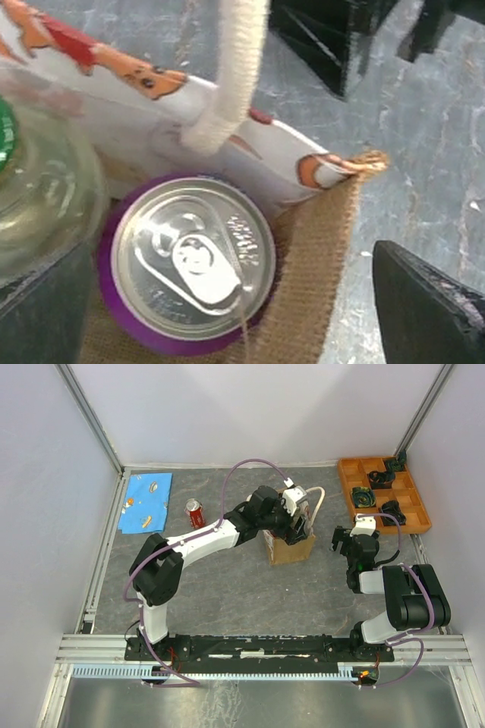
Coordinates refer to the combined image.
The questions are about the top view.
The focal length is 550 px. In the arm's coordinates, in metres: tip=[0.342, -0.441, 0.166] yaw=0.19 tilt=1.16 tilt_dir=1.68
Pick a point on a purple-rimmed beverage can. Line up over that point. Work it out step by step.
Purple-rimmed beverage can: pixel (190, 262)
Where the gripper would land: (212, 267)
Offset right in the image ~ -0.007 m
Offset up in the image ~ 0.001 m
Image right, in the arm's axes = (cos(yaw), sin(yaw)) = (cos(0.19), sin(0.19)) = (0.982, 0.189)
Image up, in the arm's axes = (-sin(yaw), cos(yaw)) = (-0.189, 0.982)
Move = offset right * image right + offset up * image up = -0.007 * (0.982, 0.189) + 0.001 * (-0.189, 0.982) = (-0.007, 0.000) m
New position = tip + move = (0.342, -0.441) + (-0.007, 0.000) = (0.335, -0.441) m
Distance to move = sqrt((-0.007)**2 + 0.000**2) = 0.007 m
Lined up before moving (within 0.02 m)? 0.007 < 0.02, so yes
